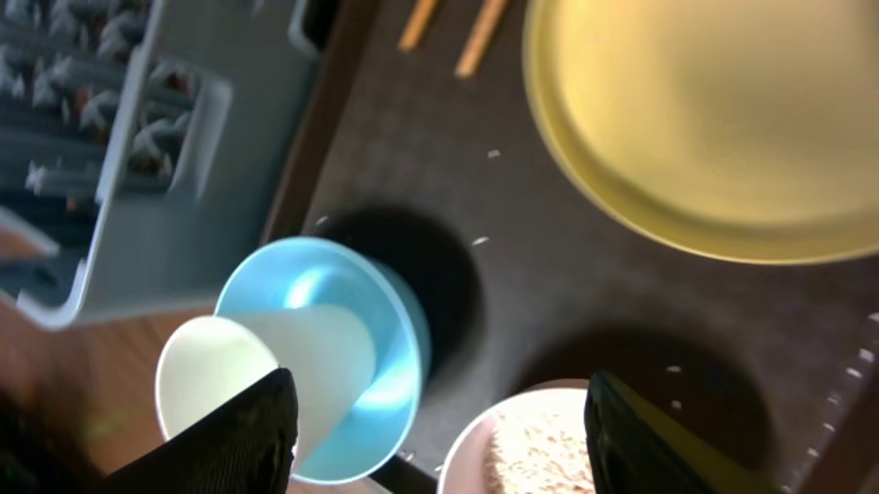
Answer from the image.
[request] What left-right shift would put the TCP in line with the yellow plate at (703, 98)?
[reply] right 0.115 metres
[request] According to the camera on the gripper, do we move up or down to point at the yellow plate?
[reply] up
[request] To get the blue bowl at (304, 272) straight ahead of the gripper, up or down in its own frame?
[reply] down
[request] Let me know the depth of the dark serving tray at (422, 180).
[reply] approx. 0.238 metres
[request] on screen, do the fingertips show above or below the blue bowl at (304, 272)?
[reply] below
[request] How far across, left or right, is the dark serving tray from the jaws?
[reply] left 0.008 metres
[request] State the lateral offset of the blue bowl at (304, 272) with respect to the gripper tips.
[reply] left 0.074 metres
